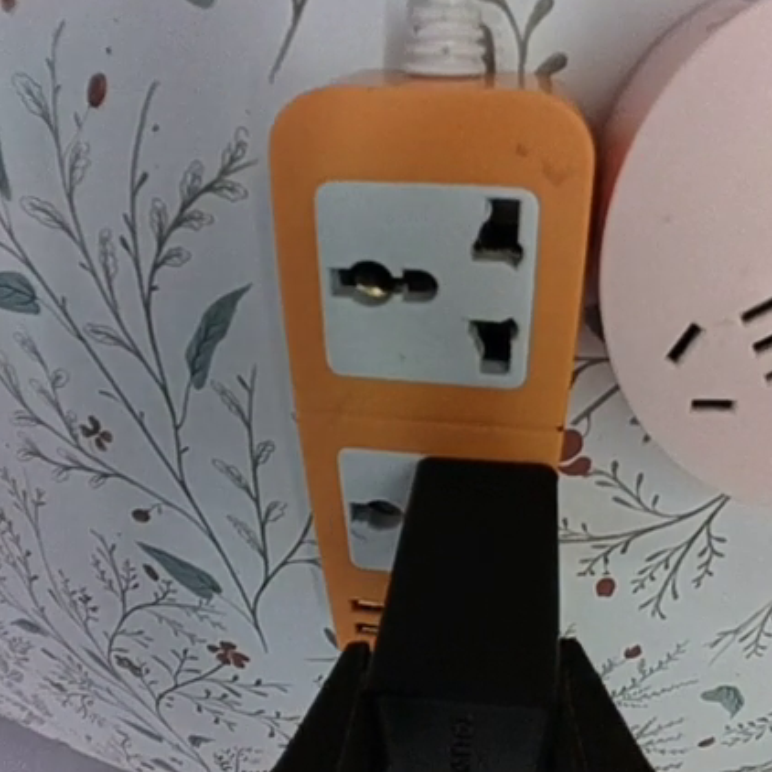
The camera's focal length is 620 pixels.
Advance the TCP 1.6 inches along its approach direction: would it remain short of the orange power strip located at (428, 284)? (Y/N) N
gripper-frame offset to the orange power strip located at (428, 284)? 0.2 inches to the left, then 2.2 inches up, then 1.2 inches forward
